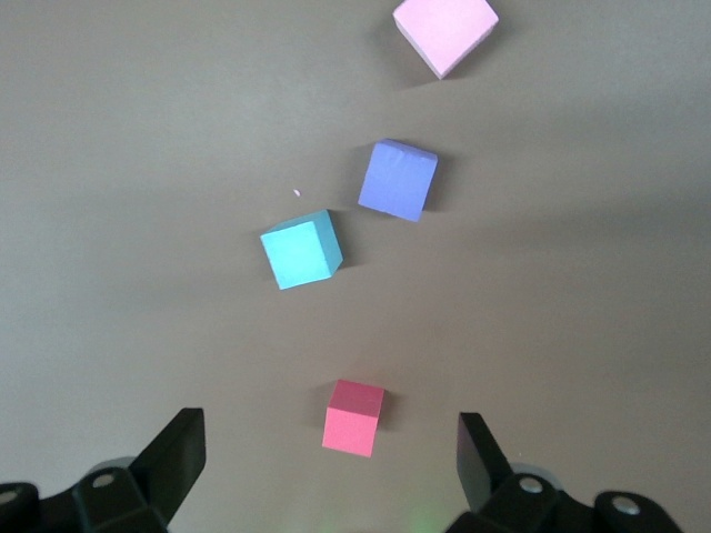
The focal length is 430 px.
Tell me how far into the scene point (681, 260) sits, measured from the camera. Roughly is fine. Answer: about 439 millimeters
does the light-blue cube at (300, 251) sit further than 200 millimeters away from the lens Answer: yes
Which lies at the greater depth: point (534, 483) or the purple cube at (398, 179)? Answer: the purple cube at (398, 179)
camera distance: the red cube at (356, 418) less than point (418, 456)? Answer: yes
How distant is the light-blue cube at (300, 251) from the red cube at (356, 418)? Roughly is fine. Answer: about 208 millimeters
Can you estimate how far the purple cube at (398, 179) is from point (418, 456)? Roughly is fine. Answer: about 383 millimeters
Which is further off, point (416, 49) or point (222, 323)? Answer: point (222, 323)
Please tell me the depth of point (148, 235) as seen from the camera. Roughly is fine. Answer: about 523 millimeters
